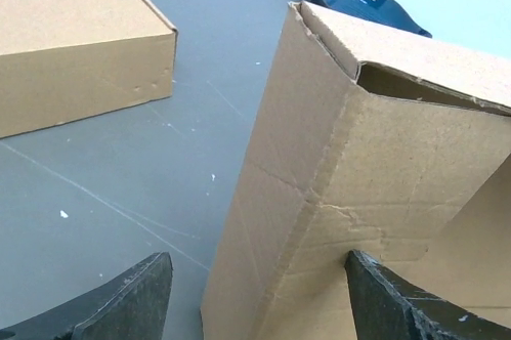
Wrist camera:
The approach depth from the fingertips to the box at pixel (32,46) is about 16.9 cm.
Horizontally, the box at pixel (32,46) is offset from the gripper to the left.
